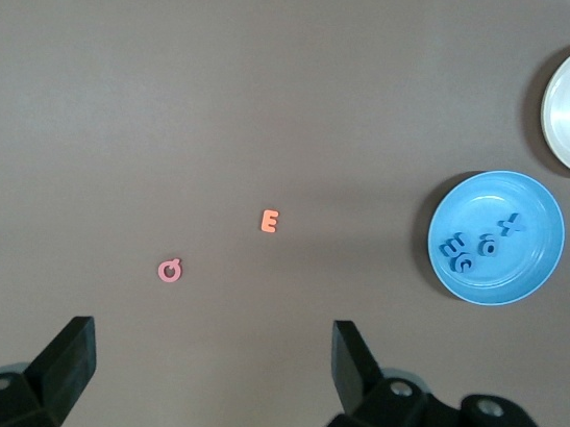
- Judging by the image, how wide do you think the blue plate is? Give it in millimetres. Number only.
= 197
